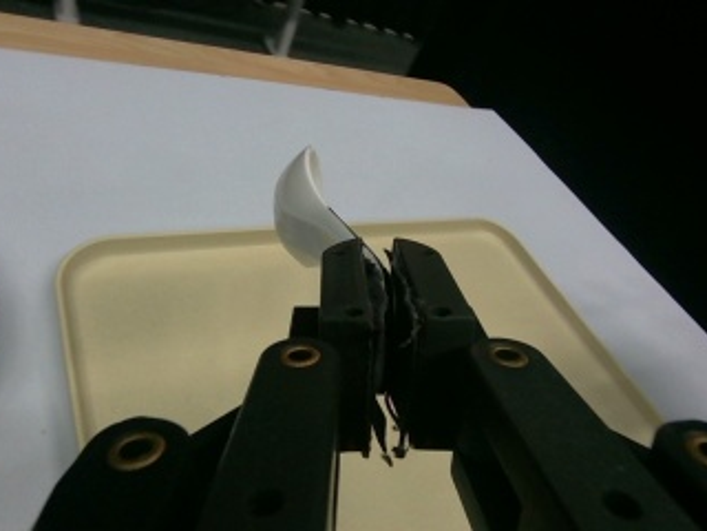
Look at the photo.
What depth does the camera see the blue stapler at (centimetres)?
Not visible.

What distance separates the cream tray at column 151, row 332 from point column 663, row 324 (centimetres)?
47.4

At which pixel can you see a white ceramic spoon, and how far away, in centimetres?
column 308, row 209, 15.6 cm

